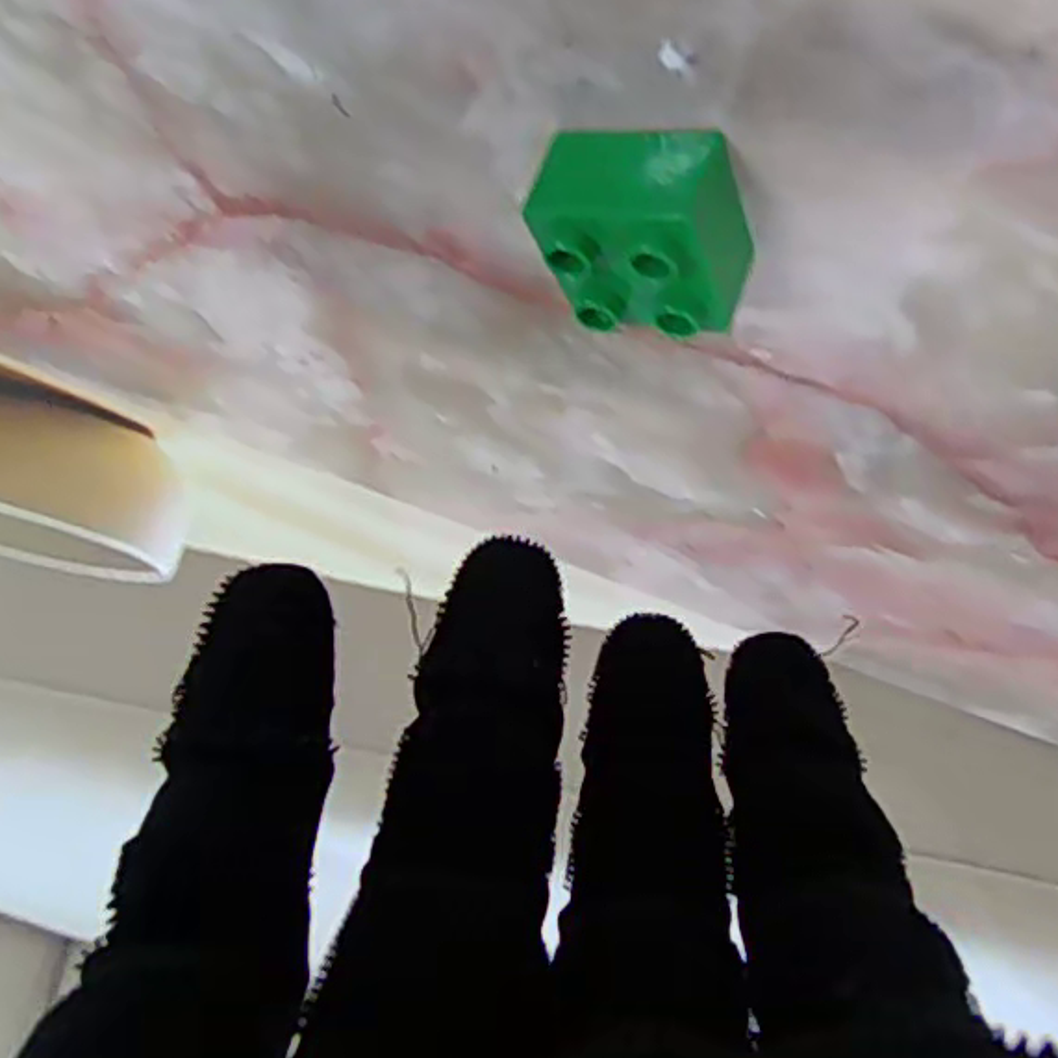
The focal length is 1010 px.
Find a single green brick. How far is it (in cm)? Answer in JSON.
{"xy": [642, 226], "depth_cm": 17.0}
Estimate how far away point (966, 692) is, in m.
0.387
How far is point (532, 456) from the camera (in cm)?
32.0
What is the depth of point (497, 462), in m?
0.331
